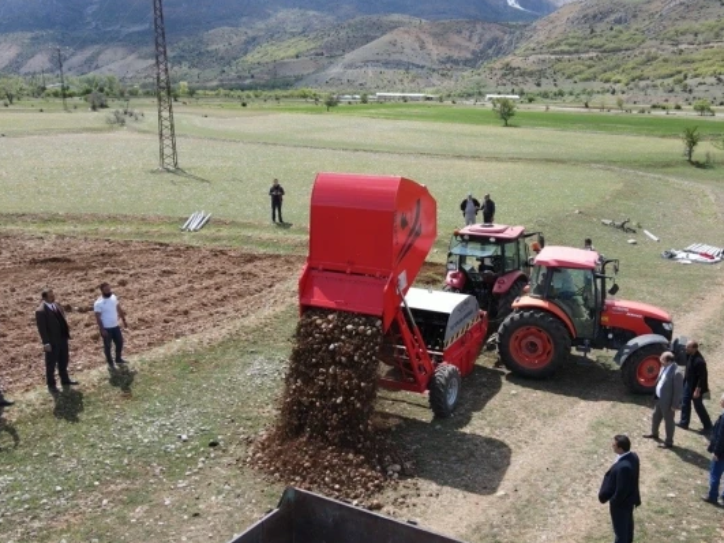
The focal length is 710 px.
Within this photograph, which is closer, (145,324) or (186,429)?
(186,429)

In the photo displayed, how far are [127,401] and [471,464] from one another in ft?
19.3

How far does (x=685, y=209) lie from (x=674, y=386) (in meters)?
25.3

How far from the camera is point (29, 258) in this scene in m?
21.6

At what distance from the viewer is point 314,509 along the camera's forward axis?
7346 mm

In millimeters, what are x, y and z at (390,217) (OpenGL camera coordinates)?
(437, 812, -10718)

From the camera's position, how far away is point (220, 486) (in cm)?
1004

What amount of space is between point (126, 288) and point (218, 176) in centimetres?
2147

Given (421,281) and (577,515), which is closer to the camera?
(577,515)

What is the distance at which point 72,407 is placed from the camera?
1195 centimetres

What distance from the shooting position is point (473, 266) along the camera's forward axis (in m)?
16.2

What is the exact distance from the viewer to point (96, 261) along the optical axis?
21465mm

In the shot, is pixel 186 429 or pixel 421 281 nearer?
pixel 186 429

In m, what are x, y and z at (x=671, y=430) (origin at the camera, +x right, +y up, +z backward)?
(4.90, -2.52, -10.92)

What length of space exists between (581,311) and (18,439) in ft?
32.4

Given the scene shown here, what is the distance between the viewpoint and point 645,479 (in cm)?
1012

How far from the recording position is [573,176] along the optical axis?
4139cm

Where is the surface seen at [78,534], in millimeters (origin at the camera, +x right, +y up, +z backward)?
(-3476, -3230, -9016)

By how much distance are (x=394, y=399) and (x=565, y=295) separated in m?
3.90

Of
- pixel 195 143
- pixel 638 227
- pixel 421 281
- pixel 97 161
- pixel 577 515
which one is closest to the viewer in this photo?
pixel 577 515

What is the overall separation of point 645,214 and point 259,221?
55.5 ft

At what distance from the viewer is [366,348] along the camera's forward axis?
1045 cm

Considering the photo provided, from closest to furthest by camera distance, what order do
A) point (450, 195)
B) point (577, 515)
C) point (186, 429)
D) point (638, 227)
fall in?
point (577, 515), point (186, 429), point (638, 227), point (450, 195)
